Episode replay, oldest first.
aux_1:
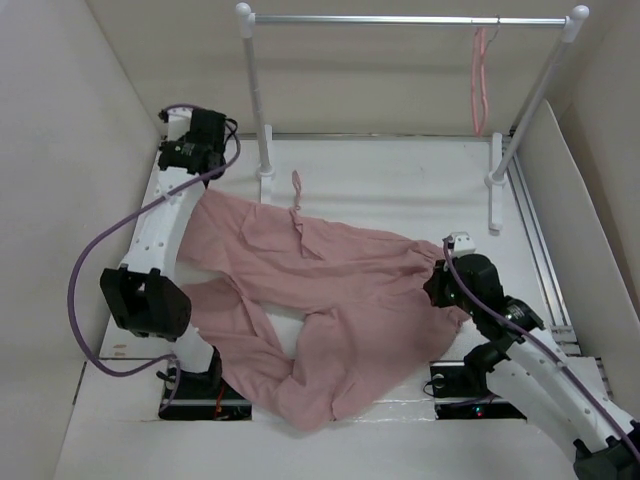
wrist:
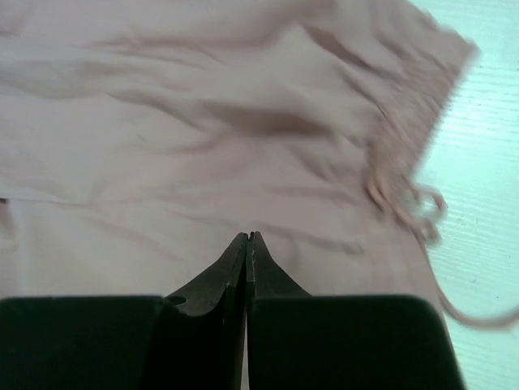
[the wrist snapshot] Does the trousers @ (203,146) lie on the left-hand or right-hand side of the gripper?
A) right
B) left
B
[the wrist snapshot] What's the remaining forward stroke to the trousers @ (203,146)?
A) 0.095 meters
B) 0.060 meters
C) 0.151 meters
A
